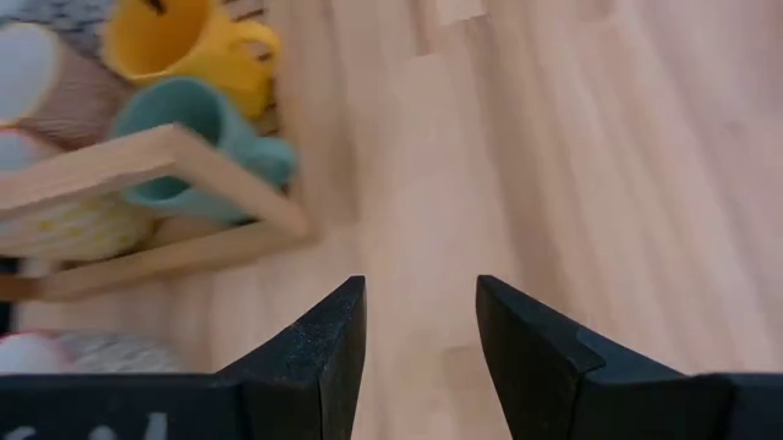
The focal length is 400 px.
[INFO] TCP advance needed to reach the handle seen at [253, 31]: 0.213m
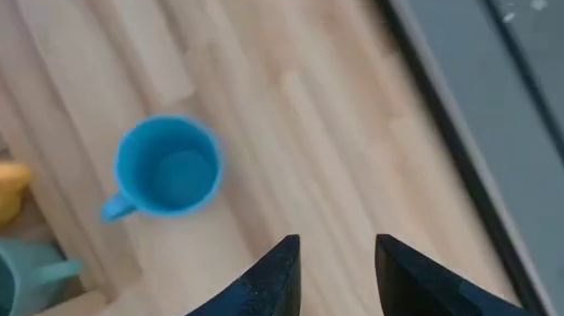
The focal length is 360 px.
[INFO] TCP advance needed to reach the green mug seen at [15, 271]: 0.131m
